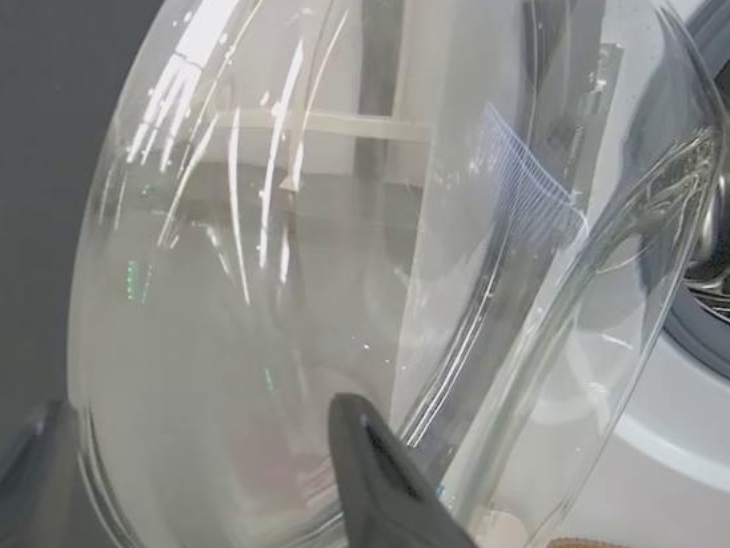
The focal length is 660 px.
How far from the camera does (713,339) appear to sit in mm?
505

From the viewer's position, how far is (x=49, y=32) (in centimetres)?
10.6

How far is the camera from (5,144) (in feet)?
0.340

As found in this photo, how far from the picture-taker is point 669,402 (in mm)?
536

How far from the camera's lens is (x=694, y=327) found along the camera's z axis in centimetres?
50.3

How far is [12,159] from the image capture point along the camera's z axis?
0.346 ft

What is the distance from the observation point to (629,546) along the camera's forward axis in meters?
0.585
